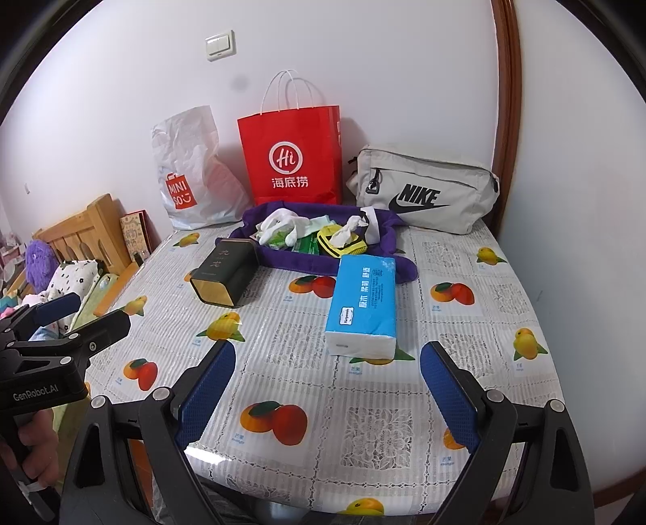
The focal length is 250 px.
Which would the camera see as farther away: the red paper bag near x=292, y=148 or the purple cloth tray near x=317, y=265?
the red paper bag
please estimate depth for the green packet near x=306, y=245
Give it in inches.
around 19.5 in
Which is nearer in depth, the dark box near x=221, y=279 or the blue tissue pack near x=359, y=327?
the blue tissue pack
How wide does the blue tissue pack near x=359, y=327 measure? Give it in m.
around 0.084 m
